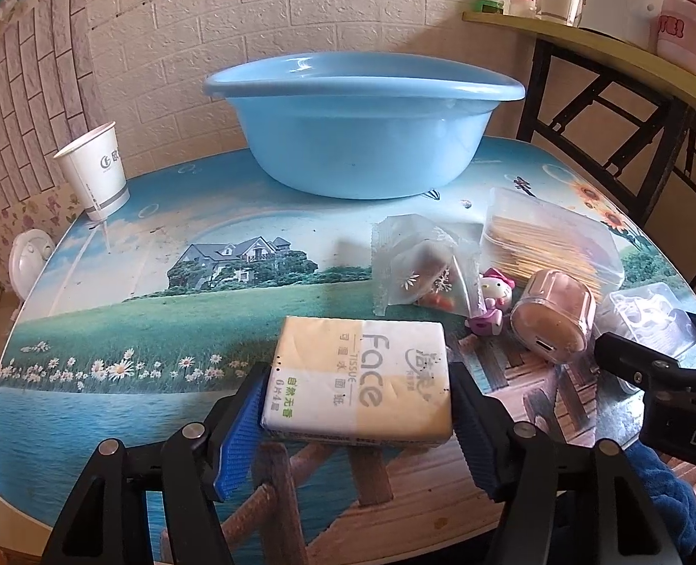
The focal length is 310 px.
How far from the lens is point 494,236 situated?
0.181m

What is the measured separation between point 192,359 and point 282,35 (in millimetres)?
680

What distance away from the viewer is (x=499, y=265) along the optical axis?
167 millimetres

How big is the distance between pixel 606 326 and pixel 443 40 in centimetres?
72.0

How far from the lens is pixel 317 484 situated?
95mm

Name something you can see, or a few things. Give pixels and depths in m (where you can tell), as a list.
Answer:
- clear snack bag (419, 269)
- black-framed shelf table (613, 75)
- light blue basin (359, 125): 0.155 m
- paper cup (97, 171)

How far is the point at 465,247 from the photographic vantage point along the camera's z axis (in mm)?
142

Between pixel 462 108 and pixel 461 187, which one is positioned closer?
pixel 462 108

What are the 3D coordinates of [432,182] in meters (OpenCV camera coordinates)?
(0.059, -0.071, 0.208)

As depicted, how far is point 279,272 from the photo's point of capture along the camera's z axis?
0.171m

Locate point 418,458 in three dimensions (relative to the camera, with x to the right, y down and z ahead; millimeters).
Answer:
(26, 65, 100)

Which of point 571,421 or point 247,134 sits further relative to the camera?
point 247,134

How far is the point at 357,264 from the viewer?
0.175 metres

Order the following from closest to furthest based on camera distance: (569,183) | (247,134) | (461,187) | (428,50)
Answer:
(247,134), (461,187), (569,183), (428,50)

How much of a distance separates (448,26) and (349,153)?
653mm

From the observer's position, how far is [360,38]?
1.747 feet

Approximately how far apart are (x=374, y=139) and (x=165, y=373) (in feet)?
0.539

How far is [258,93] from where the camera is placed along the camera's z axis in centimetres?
13.3
